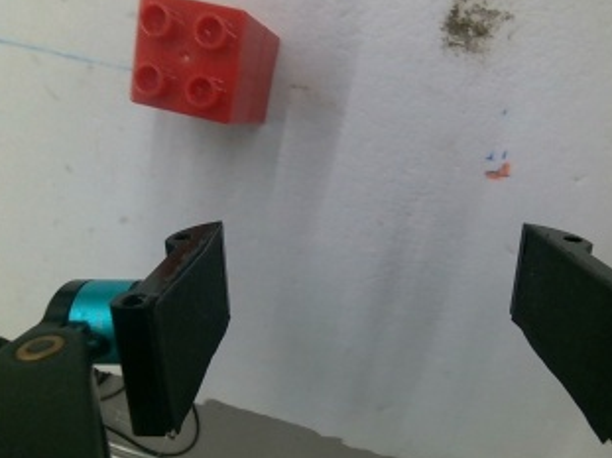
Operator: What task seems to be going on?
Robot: The gripper seems to be about to pick up a red toy block.
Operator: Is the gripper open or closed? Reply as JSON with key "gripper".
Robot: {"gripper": "open"}
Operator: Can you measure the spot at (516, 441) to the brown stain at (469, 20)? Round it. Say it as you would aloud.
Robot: seventeen centimetres
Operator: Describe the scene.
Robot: A gripper with two black jaws is held over a white surface with a few marks and stains on it. A red toy block with four round studs sits near the top left. A grey area and a dark cable are visible at the bottom left.
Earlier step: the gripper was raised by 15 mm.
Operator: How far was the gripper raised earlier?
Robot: 15 mm
